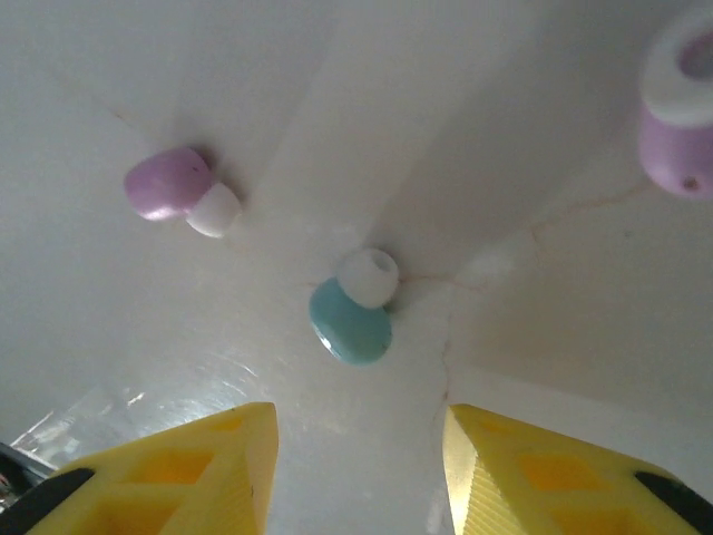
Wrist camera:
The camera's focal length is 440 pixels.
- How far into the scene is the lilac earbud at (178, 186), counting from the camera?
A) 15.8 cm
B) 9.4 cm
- B
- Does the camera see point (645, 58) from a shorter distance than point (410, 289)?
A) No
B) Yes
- B
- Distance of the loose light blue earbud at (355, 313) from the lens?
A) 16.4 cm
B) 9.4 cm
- B
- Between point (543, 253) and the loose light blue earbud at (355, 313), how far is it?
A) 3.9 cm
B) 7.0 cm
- A
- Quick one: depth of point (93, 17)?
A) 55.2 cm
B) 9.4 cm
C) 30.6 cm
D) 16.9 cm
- B
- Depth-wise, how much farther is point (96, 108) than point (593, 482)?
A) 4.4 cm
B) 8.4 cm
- A
